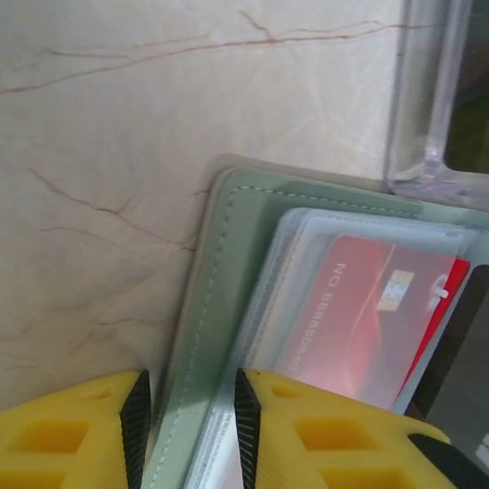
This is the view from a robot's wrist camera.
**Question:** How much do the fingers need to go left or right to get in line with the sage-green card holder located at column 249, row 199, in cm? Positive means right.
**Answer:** +1.1

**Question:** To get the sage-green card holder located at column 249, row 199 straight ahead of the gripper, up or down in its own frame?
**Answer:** up

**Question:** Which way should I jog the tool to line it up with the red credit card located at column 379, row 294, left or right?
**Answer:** right

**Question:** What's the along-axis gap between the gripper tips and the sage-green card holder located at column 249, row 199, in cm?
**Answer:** 0.9

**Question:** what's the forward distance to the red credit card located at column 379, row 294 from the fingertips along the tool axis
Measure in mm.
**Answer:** 14

